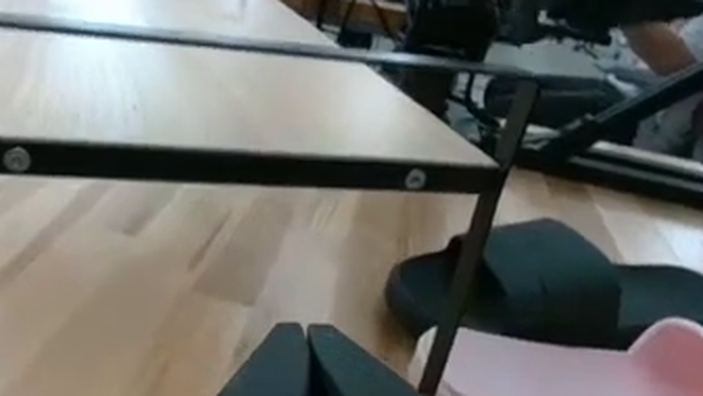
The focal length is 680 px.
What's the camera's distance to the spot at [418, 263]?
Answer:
44.5 centimeters
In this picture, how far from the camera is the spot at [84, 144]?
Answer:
19.3 centimeters
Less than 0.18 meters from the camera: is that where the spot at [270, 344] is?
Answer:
yep
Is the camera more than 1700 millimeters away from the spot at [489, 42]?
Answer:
nope
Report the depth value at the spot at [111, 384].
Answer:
31.0 centimeters
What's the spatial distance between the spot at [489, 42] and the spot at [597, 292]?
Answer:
36.8 centimeters
